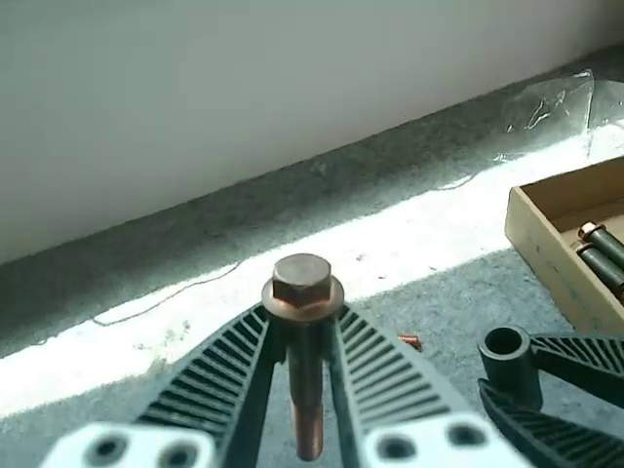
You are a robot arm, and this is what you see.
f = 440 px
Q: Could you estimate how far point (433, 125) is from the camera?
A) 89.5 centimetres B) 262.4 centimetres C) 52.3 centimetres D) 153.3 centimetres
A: C) 52.3 centimetres
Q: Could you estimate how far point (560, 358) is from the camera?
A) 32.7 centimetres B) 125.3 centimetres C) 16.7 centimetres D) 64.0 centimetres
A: C) 16.7 centimetres
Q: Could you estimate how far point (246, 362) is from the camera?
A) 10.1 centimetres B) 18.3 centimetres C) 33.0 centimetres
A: A) 10.1 centimetres
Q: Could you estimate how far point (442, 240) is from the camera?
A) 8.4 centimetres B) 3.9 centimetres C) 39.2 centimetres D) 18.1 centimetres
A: C) 39.2 centimetres
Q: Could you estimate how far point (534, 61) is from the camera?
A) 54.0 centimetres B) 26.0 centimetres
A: A) 54.0 centimetres
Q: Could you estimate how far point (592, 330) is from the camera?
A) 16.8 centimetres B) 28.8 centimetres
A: B) 28.8 centimetres
